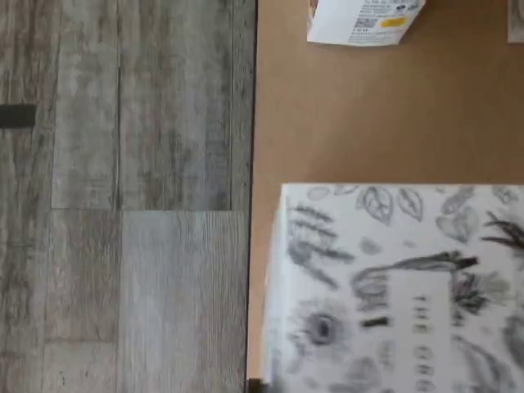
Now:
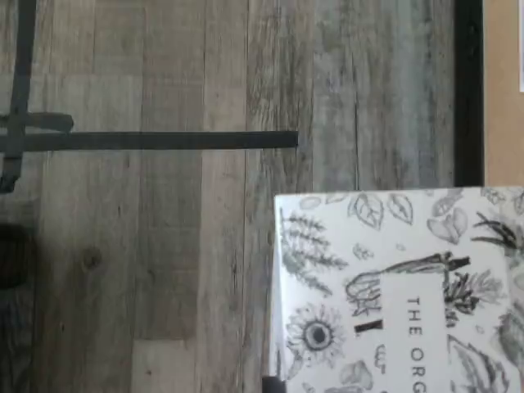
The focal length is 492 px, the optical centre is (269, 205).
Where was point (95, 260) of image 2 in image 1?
out of view
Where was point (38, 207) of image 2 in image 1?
out of view
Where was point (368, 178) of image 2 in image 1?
[134, 172]
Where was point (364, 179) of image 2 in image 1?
[128, 173]
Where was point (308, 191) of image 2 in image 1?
[46, 189]
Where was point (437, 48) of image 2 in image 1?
out of view
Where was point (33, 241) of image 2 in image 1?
out of view
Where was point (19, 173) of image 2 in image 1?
out of view
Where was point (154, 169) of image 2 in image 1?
out of view
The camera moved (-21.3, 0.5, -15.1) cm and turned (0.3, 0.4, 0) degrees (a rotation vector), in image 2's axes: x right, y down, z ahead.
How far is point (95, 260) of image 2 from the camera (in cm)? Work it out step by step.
Match in image 1: out of view, so can't triangulate
Depth by eye ≈ 51.4 cm
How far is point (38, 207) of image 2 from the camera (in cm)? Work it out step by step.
Match in image 1: out of view, so can't triangulate
Depth by eye ≈ 51.8 cm
